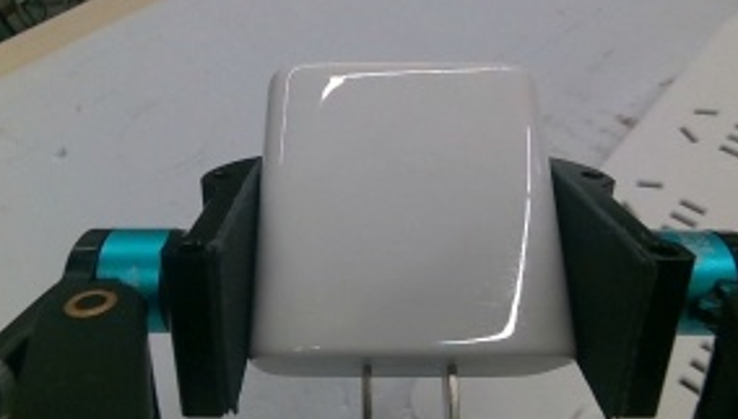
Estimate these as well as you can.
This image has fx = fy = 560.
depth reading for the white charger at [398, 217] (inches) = 3.8
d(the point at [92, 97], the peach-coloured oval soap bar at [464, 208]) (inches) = Peach-coloured oval soap bar not found
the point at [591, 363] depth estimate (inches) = 3.5
